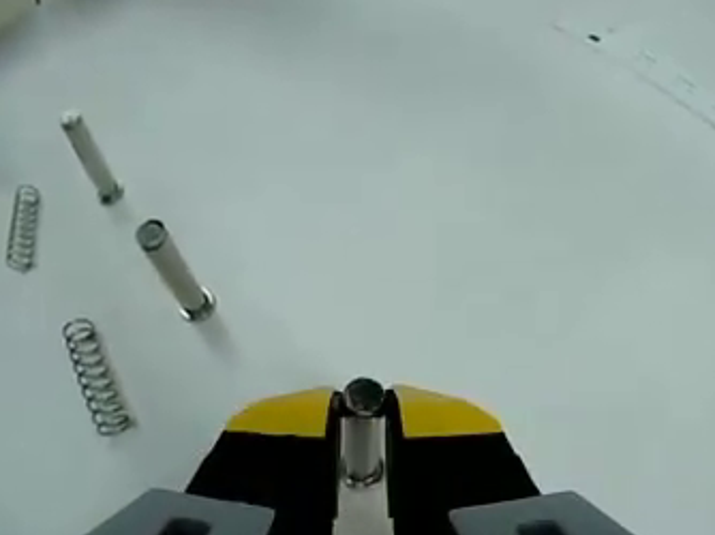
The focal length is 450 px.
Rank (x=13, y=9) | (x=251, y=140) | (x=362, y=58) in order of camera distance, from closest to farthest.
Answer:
(x=251, y=140)
(x=362, y=58)
(x=13, y=9)

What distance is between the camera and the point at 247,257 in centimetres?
20.9

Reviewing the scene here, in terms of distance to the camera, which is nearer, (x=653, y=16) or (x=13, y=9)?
(x=653, y=16)

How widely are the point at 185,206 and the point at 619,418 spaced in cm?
23.3

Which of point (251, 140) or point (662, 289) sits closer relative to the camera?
point (662, 289)

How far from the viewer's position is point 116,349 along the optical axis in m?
0.182

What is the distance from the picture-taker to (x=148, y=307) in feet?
0.637

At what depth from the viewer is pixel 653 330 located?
0.186m

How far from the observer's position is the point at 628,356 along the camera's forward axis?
0.590ft

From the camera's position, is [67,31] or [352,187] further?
[67,31]

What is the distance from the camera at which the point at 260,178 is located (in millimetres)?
235

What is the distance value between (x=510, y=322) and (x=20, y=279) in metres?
0.250

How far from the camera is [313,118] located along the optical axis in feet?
0.854

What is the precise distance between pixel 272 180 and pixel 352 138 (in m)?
0.054

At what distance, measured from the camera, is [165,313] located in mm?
193

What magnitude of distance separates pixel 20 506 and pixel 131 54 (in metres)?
0.331

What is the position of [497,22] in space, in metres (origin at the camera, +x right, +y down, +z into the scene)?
(0.122, -0.203, 0.330)

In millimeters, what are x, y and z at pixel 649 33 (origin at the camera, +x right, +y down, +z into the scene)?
(300, -221, 342)

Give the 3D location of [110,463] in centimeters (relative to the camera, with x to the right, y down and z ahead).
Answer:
(-10.0, 8.5, 15.5)

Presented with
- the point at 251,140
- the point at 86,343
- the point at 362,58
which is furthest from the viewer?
the point at 362,58

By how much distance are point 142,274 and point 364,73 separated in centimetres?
19.2

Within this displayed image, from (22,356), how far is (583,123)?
35.4 cm

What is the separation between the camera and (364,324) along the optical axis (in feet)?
0.630
